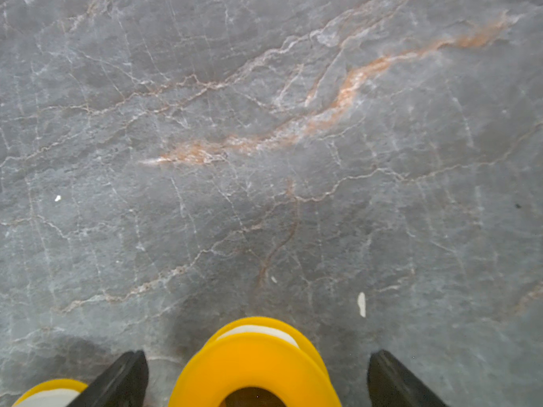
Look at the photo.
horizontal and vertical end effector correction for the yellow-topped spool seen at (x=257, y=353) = 0.0 in to the left; 0.4 in up.
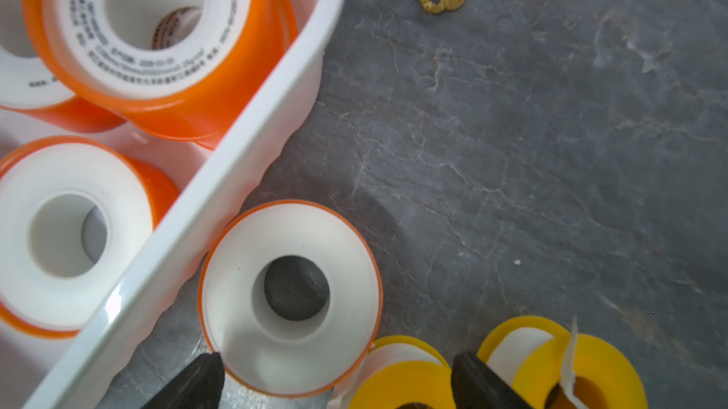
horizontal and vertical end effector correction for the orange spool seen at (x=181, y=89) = 1.9 in to the left; 3.3 in up.
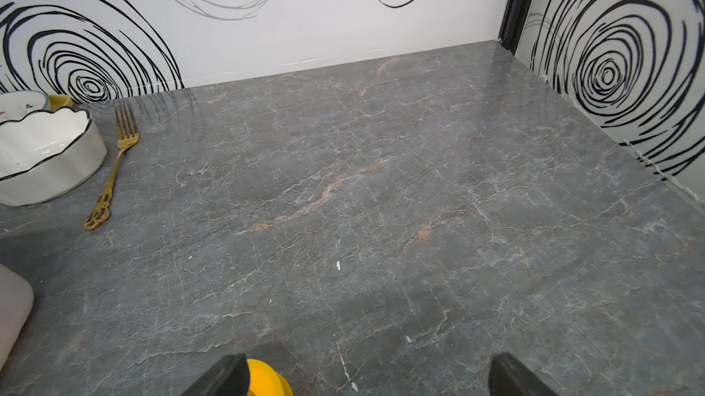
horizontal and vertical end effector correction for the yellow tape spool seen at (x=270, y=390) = 2.4 in to the left; 3.1 in down.
